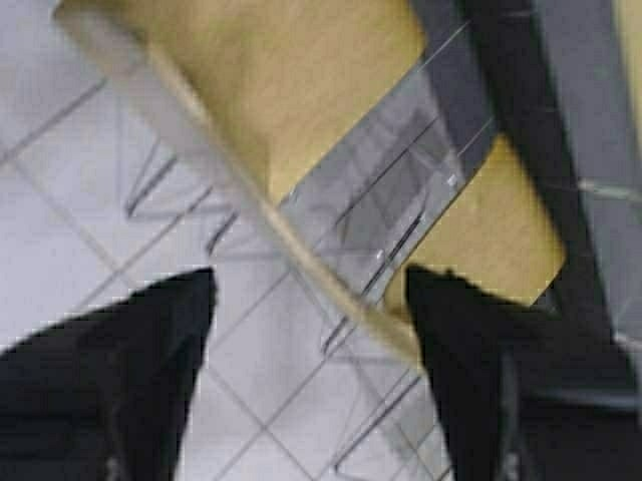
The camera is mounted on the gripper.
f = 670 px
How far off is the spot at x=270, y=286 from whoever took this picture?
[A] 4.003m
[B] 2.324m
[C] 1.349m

C

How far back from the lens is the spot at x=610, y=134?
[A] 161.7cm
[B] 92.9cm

A

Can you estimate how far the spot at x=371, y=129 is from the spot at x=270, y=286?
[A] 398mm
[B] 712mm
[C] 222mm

A

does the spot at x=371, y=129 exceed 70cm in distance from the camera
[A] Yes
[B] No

A

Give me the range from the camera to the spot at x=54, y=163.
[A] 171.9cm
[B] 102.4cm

B

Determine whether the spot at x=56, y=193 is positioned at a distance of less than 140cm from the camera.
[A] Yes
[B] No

A

